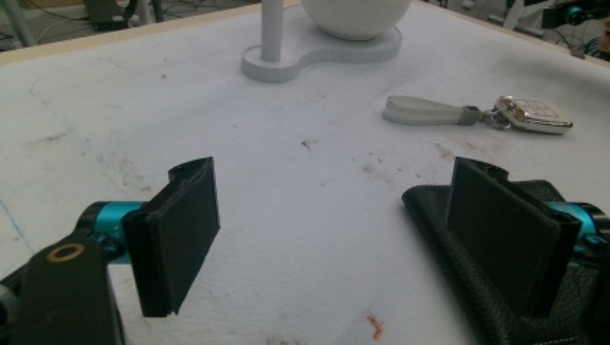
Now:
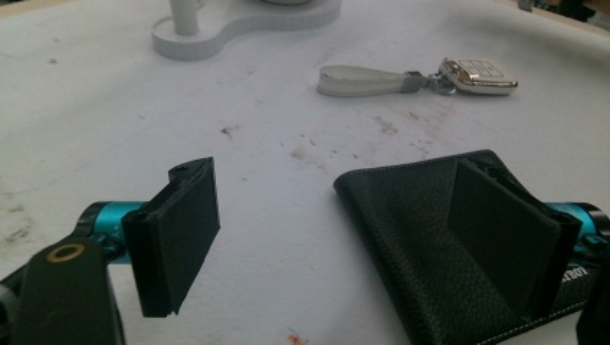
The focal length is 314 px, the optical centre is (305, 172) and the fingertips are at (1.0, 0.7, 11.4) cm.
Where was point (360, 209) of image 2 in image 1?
[428, 217]
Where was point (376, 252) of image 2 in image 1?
[443, 255]
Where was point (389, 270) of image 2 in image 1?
[456, 271]
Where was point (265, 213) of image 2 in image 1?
[342, 215]
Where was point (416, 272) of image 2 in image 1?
[480, 273]
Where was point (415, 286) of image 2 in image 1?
[480, 286]
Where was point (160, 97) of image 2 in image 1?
[249, 111]
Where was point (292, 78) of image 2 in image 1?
[359, 104]
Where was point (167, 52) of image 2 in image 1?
[254, 74]
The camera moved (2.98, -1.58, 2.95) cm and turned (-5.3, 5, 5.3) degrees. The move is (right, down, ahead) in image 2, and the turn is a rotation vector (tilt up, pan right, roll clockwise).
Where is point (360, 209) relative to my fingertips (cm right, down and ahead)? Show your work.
In image 1: (428, 217)
Lens distortion: small
Corrected for the turn = (428, 217) rotated by (5.3, -5, -5.3) degrees = (399, 177)
Parallax in x = 399 − 360 = 39 px
Pixels from centre = 399 − 305 = 94 px
Depth = (focal length × move right − pixels from centre × move ahead) / parallax = (314 × 2.98 − 94 × 2.95) / 39 = (935.72 − 277.3) / 39 = 658.42 / 39 = 16.9 cm
Right of the camera = (x − centre x) × depth / focal length = (360 − 305) × 16.9 / 314 = 3.0 cm
Down from the camera = (y − centre y) × depth / focal length = (209 − 172) × 16.9 / 314 = 2.0 cm
Offset = (right, down, depth) − fingertips = (3.0, 2.0, 16.9) − (1.0, 0.7, 11.4) = (2.0, 1.3, 5.5) cm
Between the fingers? no
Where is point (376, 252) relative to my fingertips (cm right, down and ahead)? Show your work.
In image 1: (443, 255)
Lens distortion: small
Corrected for the turn = (443, 255) rotated by (5.3, -5, -5.3) degrees = (415, 211)
Parallax in y = 211 − 252 = -41 px
Pixels from centre = 211 − 172 = 39 px
Depth = (focal length × move down − pixels from centre × move ahead) / parallax = (314 × (-1.58) − 39 × 2.95) / (-41) = (-496.12 − 115.05) / (-41) = -611.17 / (-41) = 14.9 cm
Right of the camera = (x − centre x) × depth / focal length = (376 − 305) × 14.9 / 314 = 3.4 cm
Down from the camera = (y − centre y) × depth / focal length = (252 − 172) × 14.9 / 314 = 3.8 cm
Offset = (right, down, depth) − fingertips = (3.4, 3.8, 14.9) − (1.0, 0.7, 11.4) = (2.4, 3.1, 3.5) cm
Between the fingers? no
